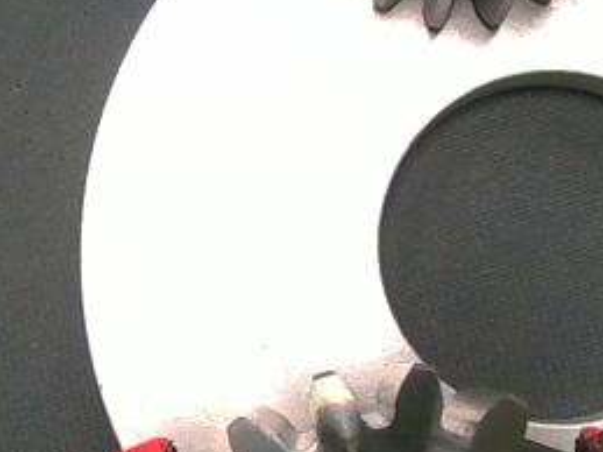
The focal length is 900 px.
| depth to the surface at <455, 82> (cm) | 13 |
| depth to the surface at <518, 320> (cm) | 13 |
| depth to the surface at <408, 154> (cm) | 14 |
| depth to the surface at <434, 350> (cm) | 13 |
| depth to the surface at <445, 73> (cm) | 13 |
